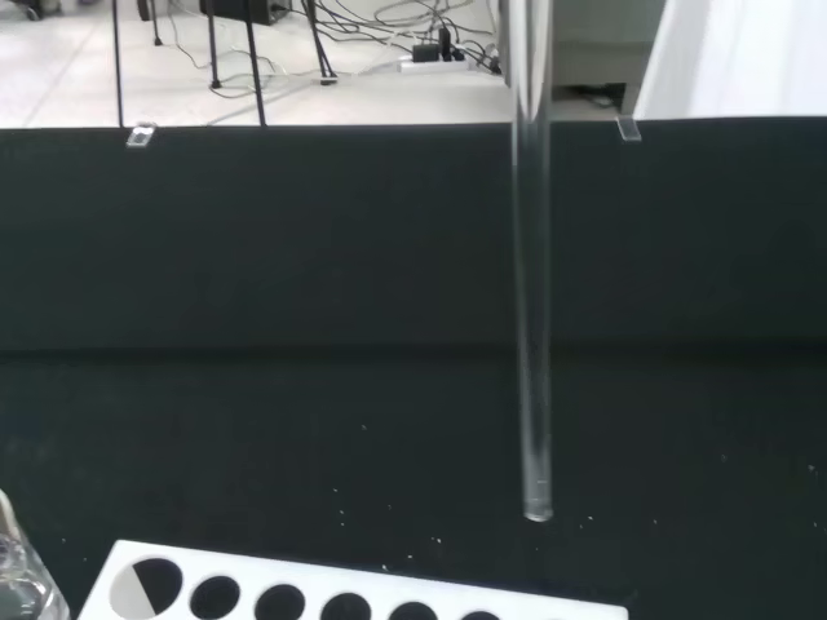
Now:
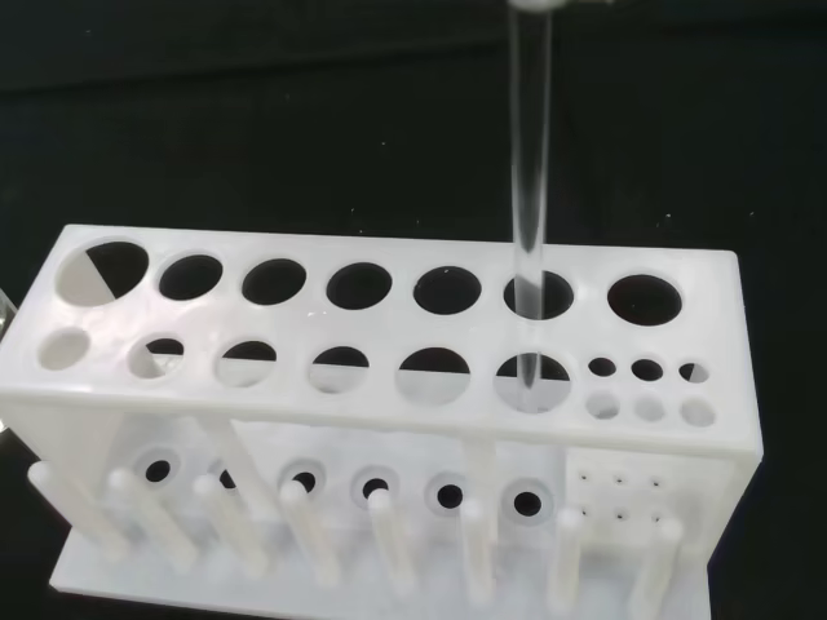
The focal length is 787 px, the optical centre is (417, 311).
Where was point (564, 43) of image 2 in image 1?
[513, 347]
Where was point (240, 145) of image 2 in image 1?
[244, 420]
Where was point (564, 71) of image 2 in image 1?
[512, 374]
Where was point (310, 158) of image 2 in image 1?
[302, 437]
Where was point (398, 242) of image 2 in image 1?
[377, 577]
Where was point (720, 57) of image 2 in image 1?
[635, 373]
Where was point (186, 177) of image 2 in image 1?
[196, 448]
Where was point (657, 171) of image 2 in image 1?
[582, 475]
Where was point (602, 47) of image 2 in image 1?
[543, 354]
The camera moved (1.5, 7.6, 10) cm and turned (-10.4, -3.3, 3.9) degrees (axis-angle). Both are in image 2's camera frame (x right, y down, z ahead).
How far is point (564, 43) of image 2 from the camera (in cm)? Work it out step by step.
Same point in image 1: (513, 347)
Lens distortion: small
Without the rotation = (513, 347) rotated by (10.4, 3.3, -3.9) degrees = (558, 195)
Shift in y = 195 − 43 = 152 px
Pixels from centre = 195 − 311 = -116 px
Depth = (focal length × move down − pixels from centre × move ahead) ÷ shift = (787 × 7.6 − (-116) × 10) ÷ 152 = (5981.2 − (-1160)) ÷ 152 = 7141.2 ÷ 152 = 47.0 cm
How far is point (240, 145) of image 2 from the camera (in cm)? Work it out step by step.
Same point in image 1: (244, 420)
Lens distortion: small
Without the rotation = (244, 420) rotated by (10.4, 3.3, -3.9) degrees = (295, 286)
Shift in y = 286 − 145 = 141 px
Pixels from centre = 286 − 311 = -25 px
Depth = (focal length × move down − pixels from centre × move ahead) ÷ shift = (787 × 7.6 − (-25) × 10) ÷ 141 = (5981.2 − (-250)) ÷ 141 = 6231.2 ÷ 141 = 44.2 cm
